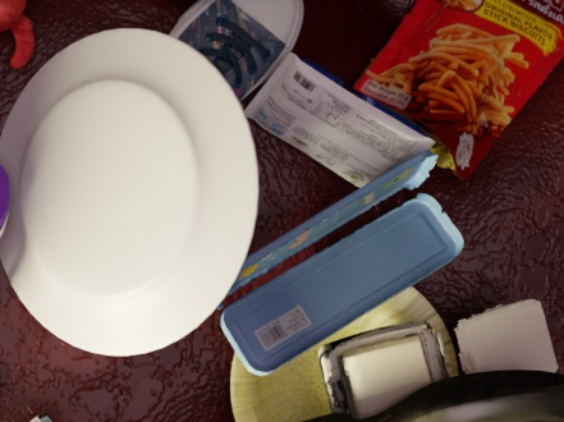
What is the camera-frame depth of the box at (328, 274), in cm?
89.6
